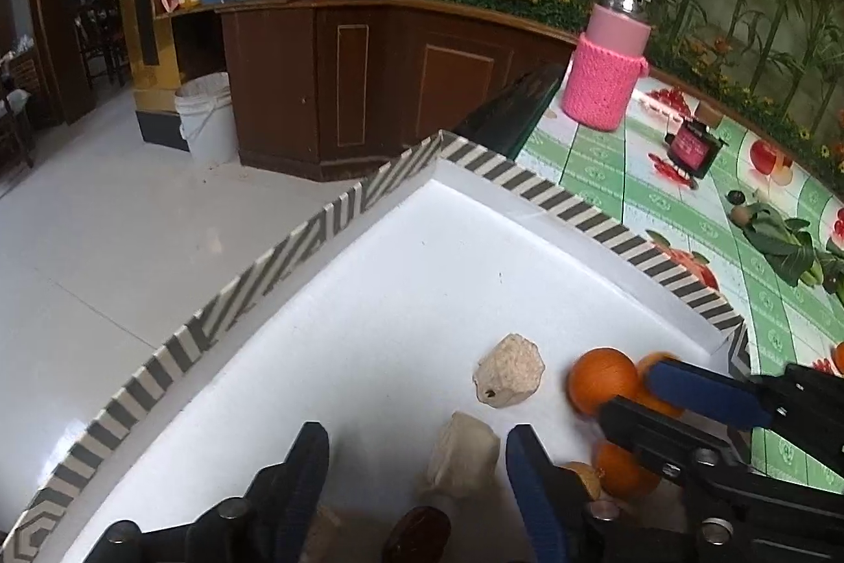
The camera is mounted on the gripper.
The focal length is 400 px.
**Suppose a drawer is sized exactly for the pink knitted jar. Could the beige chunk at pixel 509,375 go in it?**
yes

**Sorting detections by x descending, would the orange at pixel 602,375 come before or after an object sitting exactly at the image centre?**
before

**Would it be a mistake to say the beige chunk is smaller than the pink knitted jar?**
no

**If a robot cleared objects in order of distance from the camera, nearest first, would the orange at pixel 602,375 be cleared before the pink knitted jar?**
yes

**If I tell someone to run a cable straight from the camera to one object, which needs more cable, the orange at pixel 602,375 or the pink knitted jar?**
the pink knitted jar

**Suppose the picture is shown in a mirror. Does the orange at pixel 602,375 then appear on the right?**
no

